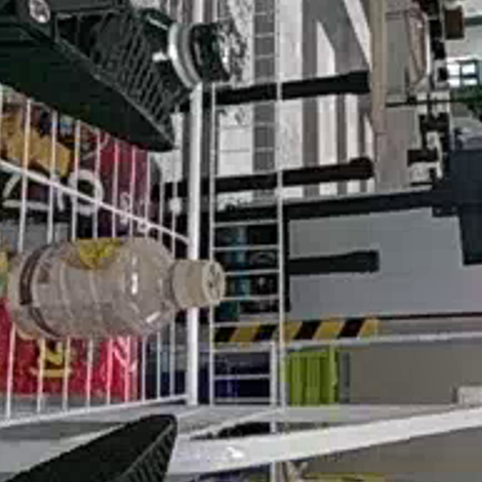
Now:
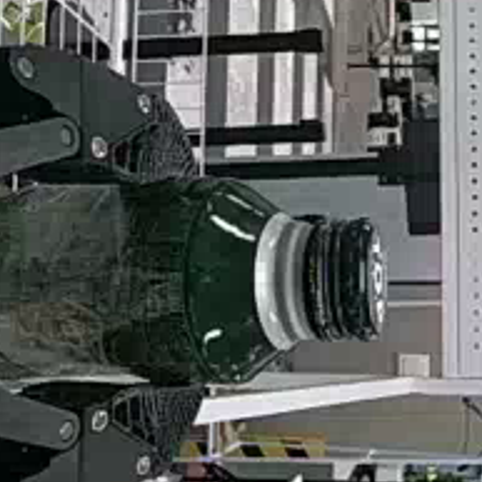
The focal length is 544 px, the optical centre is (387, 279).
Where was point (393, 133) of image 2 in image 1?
[433, 168]
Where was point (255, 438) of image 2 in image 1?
[318, 476]
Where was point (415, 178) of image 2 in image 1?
[468, 208]
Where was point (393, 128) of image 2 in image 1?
[433, 163]
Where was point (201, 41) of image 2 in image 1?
[250, 91]
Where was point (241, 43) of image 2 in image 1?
[291, 89]
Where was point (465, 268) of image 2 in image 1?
out of view
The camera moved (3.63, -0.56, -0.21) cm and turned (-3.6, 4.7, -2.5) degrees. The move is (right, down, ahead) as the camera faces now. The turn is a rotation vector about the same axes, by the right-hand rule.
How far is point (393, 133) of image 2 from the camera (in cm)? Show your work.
Match in image 1: (433, 168)
Lens distortion: small
Without the rotation = (433, 168) rotated by (3.6, -4.7, 2.5) degrees = (394, 134)
Shift in x = 394 − 393 = 1 px, too small to triangulate
Estimated depth ≈ 922.0 cm
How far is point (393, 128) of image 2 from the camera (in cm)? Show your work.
Match in image 1: (433, 163)
Lens distortion: small
Without the rotation = (433, 163) rotated by (3.6, -4.7, 2.5) degrees = (394, 128)
Shift in x = 394 − 393 = 1 px, too small to triangulate
Estimated depth ≈ 922.3 cm
